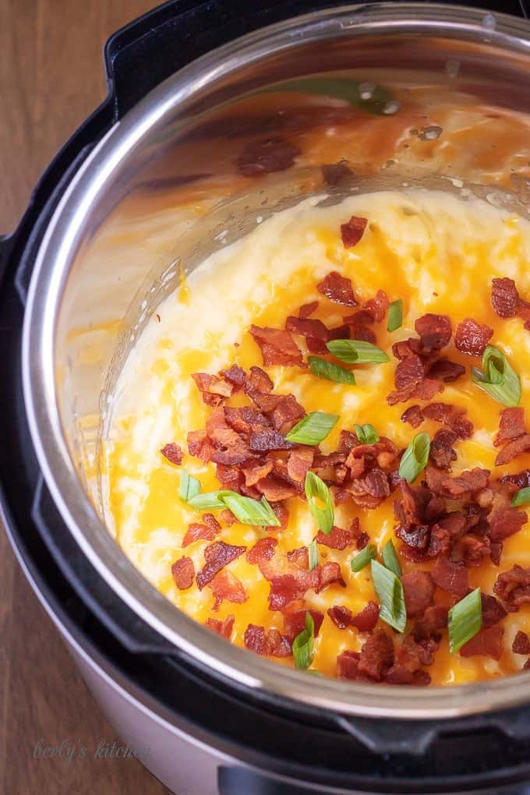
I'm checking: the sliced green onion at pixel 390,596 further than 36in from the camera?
no
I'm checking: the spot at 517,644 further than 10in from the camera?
yes
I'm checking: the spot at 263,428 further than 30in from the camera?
no
